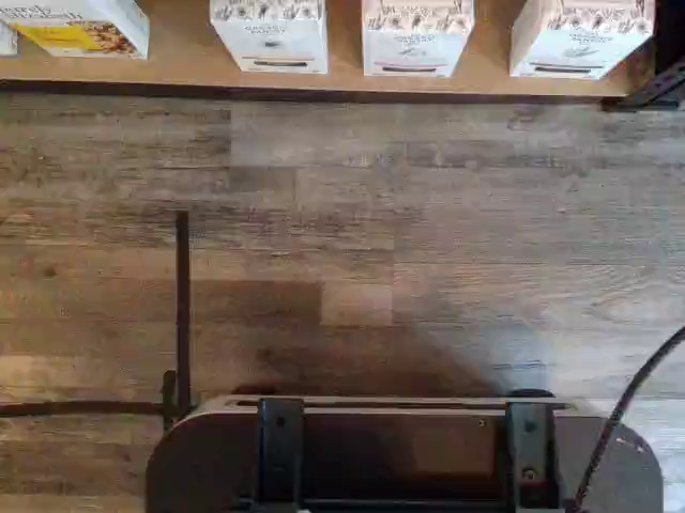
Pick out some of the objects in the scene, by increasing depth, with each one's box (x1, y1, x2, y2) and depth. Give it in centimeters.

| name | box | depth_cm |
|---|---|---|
| white cardboard box | [362, 0, 474, 77] | 72.7 |
| white cardboard box | [509, 0, 655, 79] | 73.4 |
| white cardboard box | [210, 0, 329, 74] | 76.0 |
| white cardboard box | [0, 0, 149, 59] | 79.2 |

